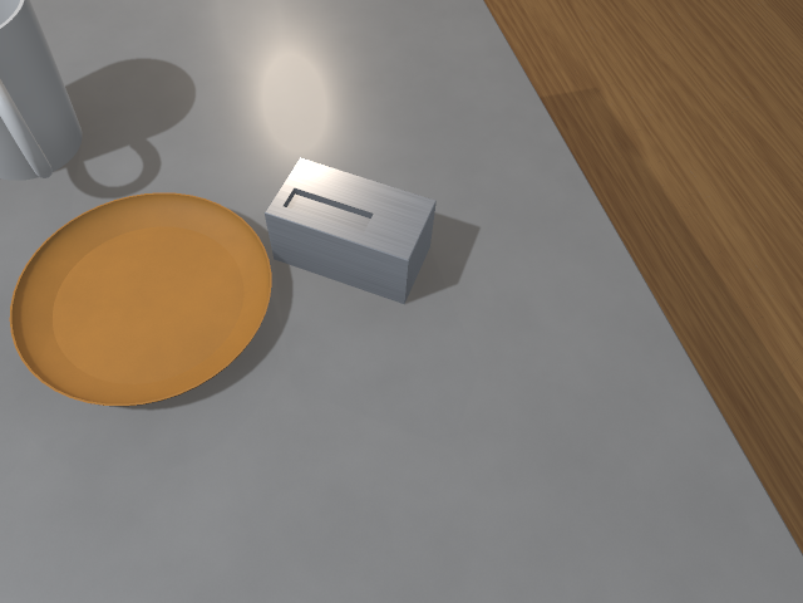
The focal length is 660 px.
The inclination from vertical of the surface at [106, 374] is 88 deg.
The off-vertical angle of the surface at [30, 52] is 3 deg.
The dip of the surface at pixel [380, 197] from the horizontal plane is 0 deg.
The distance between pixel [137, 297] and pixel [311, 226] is 5 inches.
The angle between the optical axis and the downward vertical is 32 deg.
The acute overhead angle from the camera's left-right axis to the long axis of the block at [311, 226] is 21 deg.
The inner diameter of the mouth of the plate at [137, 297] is 6 inches.
